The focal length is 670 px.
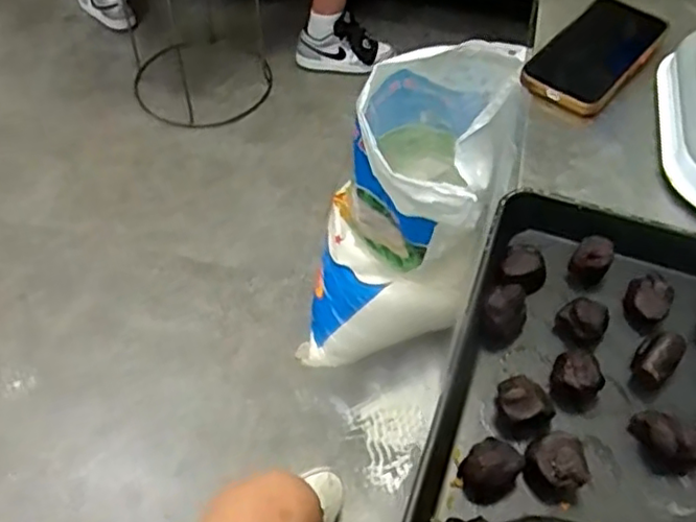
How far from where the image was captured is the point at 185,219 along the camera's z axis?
1.43 metres

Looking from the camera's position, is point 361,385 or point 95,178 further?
point 95,178

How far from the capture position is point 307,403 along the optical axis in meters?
1.21

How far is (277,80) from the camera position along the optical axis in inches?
65.06

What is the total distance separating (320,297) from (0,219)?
2.151 ft

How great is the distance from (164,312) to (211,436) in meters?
0.27

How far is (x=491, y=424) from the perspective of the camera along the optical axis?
1.305 ft

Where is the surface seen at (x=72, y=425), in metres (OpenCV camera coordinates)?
(-0.475, 0.284, 1.160)

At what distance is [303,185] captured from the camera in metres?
1.52

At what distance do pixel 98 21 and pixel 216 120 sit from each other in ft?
1.45

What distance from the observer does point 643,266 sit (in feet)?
1.49

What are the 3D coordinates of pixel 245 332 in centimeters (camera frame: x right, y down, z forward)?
(-19.7, 13.7, 128.9)

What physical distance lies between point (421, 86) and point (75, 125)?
0.96 m

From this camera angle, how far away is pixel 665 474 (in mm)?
383

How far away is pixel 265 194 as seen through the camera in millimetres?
1493

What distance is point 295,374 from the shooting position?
4.093 ft

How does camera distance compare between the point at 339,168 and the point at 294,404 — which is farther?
the point at 339,168

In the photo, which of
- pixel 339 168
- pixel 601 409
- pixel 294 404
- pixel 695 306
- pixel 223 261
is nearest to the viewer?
pixel 601 409

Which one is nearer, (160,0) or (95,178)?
(95,178)

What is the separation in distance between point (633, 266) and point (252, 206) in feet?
3.59

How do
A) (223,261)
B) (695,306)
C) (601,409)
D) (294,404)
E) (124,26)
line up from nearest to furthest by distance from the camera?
(601,409) → (695,306) → (294,404) → (223,261) → (124,26)

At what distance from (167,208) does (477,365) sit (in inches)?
44.81

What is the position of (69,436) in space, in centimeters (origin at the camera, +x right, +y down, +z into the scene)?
(-47.7, 30.2, 115.1)
